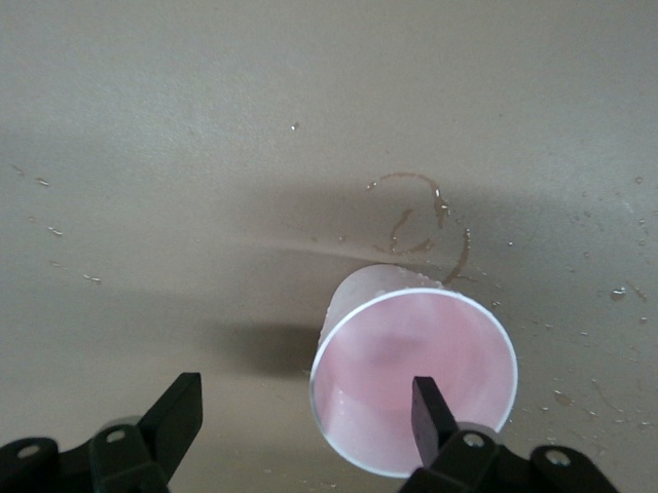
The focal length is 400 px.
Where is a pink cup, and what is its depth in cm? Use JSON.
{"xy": [396, 328], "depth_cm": 22.5}
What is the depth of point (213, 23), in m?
0.194
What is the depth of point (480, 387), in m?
0.165
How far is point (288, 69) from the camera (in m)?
0.200
